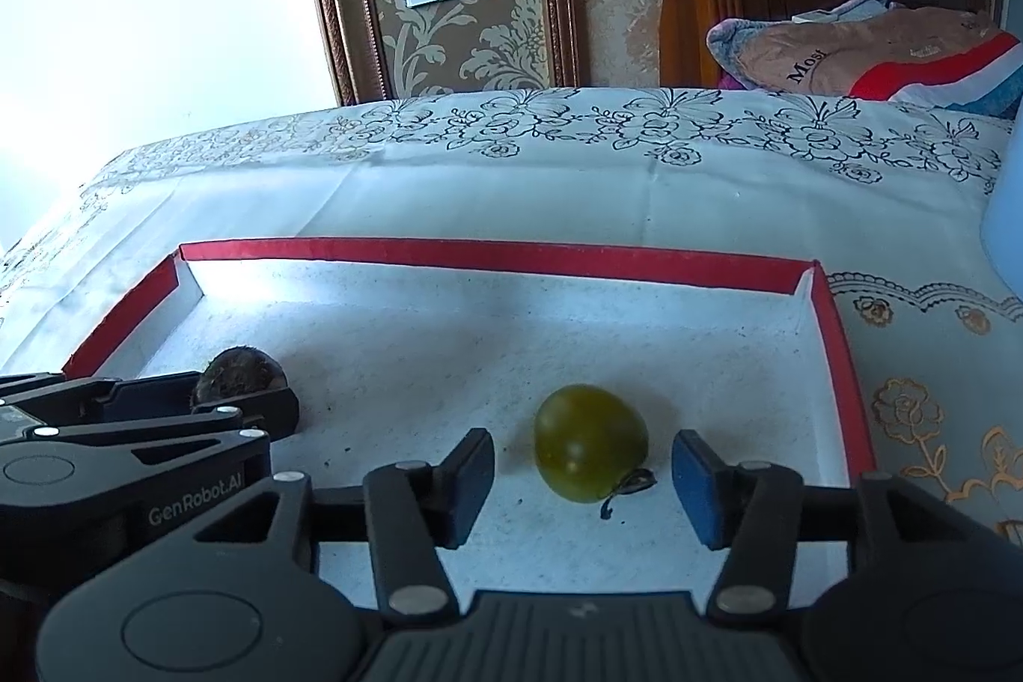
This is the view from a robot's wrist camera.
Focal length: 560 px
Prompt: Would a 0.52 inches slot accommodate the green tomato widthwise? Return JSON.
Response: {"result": false}

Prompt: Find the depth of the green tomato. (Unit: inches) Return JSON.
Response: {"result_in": 5.9}

